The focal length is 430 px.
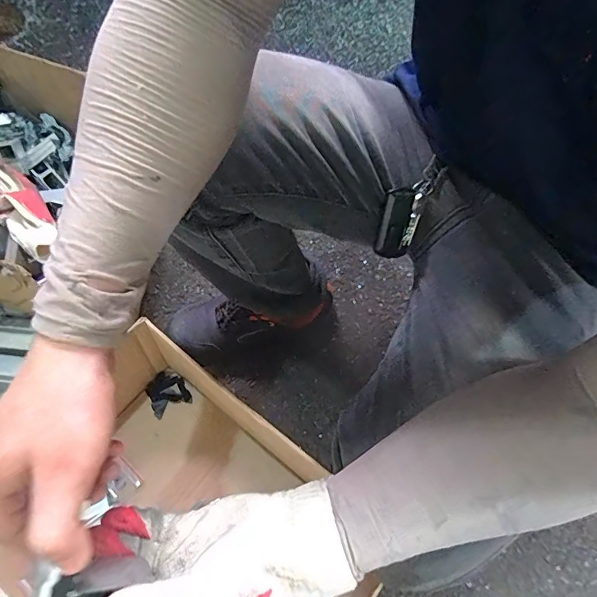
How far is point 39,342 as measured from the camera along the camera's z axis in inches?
9.29

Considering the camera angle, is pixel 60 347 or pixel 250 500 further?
pixel 250 500

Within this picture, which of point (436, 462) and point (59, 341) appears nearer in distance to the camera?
point (59, 341)

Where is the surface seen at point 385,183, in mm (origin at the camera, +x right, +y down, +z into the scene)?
(85, -114, 439)

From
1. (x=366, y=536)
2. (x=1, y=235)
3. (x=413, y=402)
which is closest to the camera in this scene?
(x=366, y=536)

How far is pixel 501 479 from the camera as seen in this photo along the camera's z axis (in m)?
0.28

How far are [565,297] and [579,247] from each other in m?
0.06

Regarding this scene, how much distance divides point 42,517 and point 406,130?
1.426 ft

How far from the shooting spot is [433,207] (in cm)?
43.9

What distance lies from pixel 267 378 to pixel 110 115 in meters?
0.55

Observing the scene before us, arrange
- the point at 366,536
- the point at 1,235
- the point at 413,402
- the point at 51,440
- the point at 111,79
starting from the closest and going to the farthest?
the point at 51,440 < the point at 111,79 < the point at 366,536 < the point at 413,402 < the point at 1,235

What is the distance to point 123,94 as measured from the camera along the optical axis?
0.794ft

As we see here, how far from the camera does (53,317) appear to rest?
22.9 centimetres

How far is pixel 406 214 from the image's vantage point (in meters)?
0.43

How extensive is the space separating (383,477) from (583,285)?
10.31 inches

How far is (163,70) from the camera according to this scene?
0.796 feet

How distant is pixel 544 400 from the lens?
0.29m

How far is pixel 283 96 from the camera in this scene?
36.6 centimetres

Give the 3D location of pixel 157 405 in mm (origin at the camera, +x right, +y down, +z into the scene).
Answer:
(-222, 169, 665)

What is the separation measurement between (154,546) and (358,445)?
181mm

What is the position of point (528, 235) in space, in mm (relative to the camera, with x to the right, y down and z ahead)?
(207, -57, 410)

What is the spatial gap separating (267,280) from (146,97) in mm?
325

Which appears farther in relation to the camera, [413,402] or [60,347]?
[413,402]
